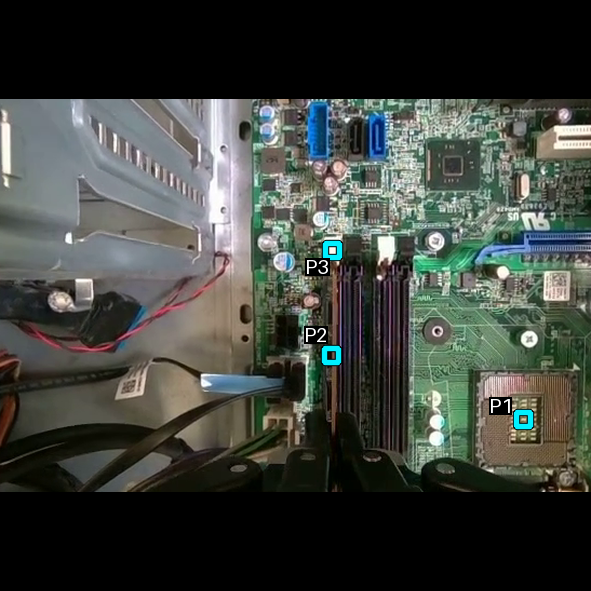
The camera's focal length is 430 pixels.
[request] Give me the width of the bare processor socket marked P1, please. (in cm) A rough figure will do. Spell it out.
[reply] Four centimetres
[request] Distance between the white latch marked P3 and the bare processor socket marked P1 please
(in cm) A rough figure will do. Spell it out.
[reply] Eleven centimetres
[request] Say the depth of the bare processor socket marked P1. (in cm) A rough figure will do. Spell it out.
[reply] Eighteen centimetres
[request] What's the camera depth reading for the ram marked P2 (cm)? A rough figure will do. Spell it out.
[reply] Eighteen centimetres
